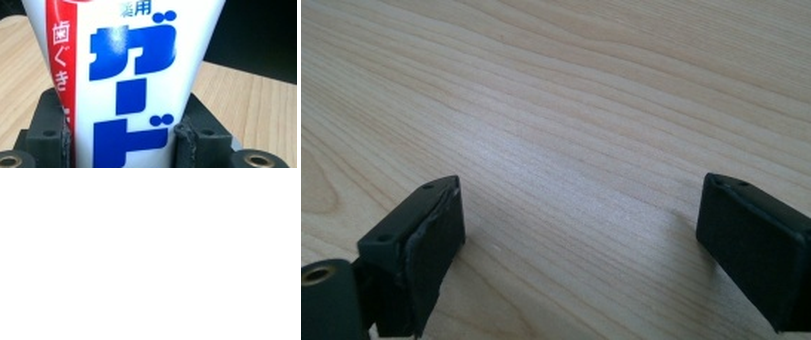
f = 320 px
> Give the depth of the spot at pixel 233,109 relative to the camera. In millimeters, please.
360
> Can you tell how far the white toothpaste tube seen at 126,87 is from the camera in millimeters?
83
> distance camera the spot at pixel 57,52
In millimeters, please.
81
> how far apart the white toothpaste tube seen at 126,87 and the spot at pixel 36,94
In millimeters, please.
283
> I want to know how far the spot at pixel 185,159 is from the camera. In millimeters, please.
86
